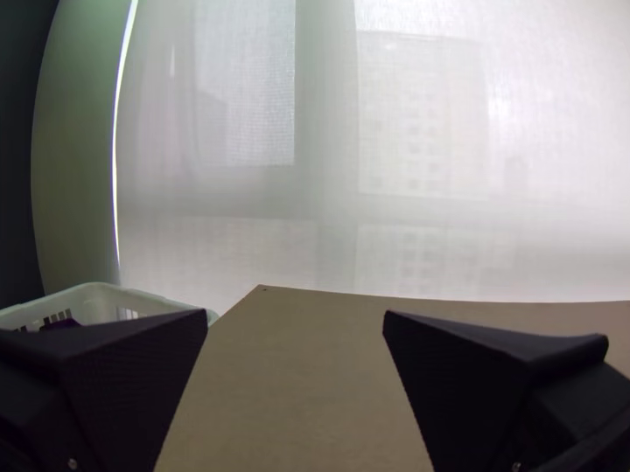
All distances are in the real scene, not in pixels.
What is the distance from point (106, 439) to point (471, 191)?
0.646m

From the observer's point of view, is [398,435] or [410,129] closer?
[398,435]

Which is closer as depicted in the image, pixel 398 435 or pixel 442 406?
pixel 442 406

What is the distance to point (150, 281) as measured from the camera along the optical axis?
0.709m

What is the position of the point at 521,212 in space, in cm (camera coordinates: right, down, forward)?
(44.7, -5.2, 54.2)

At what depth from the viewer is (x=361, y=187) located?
595 millimetres

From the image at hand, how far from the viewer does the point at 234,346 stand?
364 mm

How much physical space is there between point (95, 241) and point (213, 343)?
2.040ft

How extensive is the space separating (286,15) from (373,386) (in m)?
0.709

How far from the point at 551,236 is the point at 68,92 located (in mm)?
1412

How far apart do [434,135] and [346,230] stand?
0.881ft

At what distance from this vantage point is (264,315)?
460mm

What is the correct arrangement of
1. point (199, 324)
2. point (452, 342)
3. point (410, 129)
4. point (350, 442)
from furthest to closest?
point (410, 129), point (350, 442), point (199, 324), point (452, 342)

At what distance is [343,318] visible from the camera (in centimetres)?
46.1

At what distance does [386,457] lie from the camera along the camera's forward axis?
193 millimetres

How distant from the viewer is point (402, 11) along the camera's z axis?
49.9 cm

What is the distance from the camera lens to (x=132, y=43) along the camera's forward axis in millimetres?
597

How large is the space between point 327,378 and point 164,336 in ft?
0.900

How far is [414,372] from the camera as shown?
0.085 metres

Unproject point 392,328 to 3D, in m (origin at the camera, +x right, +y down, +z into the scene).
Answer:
(0.028, 0.033, 0.102)

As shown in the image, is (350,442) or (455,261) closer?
(350,442)

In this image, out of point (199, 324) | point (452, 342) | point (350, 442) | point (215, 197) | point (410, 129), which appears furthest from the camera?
point (215, 197)

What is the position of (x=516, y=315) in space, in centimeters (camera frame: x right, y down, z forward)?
(36.3, 13.9, 43.8)
